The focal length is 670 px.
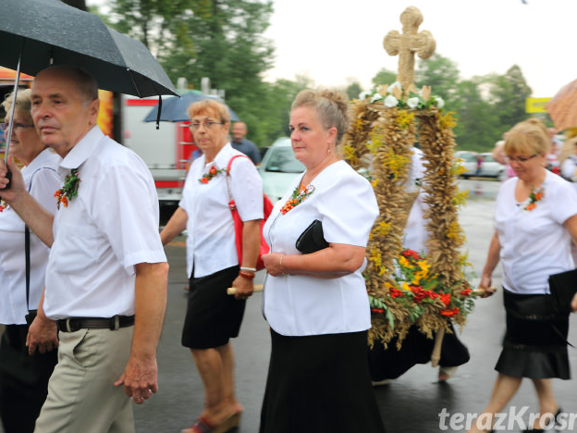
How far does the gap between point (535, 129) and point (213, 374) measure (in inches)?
97.5

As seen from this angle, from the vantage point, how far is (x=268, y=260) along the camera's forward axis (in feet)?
9.40

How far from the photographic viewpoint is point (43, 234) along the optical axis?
2744 mm

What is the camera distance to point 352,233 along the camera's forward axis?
2761 mm

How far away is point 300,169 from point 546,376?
9.45 m

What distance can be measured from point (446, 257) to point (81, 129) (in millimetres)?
2886

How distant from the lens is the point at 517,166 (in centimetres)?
398

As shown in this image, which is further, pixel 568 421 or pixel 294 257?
pixel 568 421

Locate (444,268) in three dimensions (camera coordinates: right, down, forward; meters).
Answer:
(1.08, 0.36, 4.64)

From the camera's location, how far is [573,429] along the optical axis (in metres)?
4.30

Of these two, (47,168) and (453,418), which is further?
(453,418)

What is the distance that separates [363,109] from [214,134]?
1.03 metres

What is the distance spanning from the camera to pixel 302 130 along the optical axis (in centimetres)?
297

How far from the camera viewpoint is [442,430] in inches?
170

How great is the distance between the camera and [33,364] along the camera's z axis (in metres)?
2.94

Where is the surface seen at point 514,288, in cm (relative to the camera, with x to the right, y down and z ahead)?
(139, 44, 410)

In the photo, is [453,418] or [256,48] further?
[256,48]

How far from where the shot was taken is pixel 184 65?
2692 cm

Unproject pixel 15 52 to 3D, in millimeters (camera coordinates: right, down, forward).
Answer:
(-1296, -779, 3205)

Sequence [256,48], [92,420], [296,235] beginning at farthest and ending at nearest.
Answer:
[256,48] → [296,235] → [92,420]

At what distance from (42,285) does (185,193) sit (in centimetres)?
160

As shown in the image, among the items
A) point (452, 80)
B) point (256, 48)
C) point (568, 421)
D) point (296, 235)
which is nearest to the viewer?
point (296, 235)

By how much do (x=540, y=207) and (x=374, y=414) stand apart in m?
1.79
